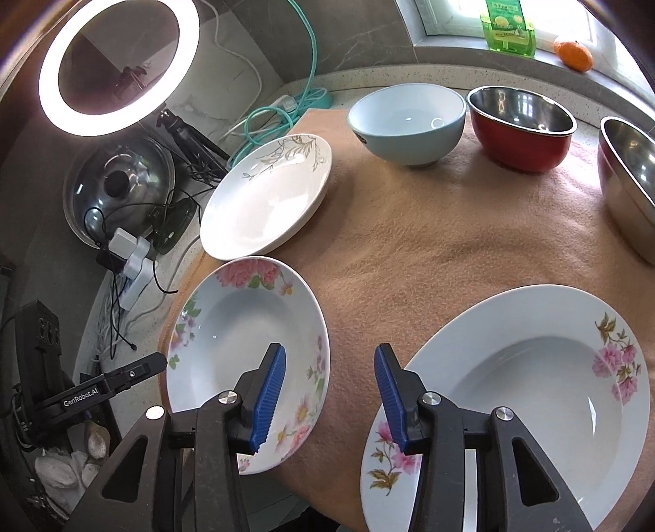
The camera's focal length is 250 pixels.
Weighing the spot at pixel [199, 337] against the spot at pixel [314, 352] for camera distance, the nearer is the spot at pixel [314, 352].
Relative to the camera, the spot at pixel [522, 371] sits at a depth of 11 centimetres.
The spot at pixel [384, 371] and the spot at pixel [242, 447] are 6 centimetres apart.
